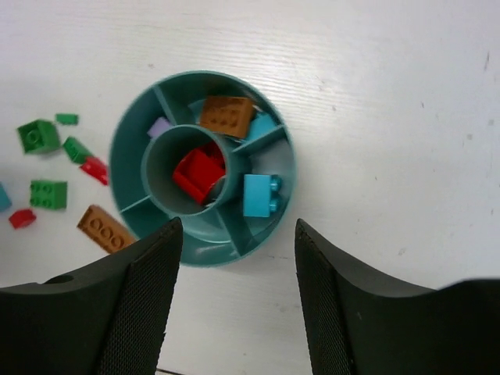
1. If x runs from the photo's left edge rightward, is the blue brick at (261, 199)'s x minus the green brick at (49, 194)'s x positive?
yes
2. To shift the view from the green brick at (49, 194) toward the blue brick at (261, 199), should the camera pan left or right?
right
3. To touch the blue brick at (261, 199), would the camera have to travel farther than the green brick at (49, 194) is from it?
no
4. If an editor dragged the two together until they overlapped, respecting occlusion by depth, which of the green brick at (49, 194) or the blue brick at (261, 199) would get covered?
the green brick
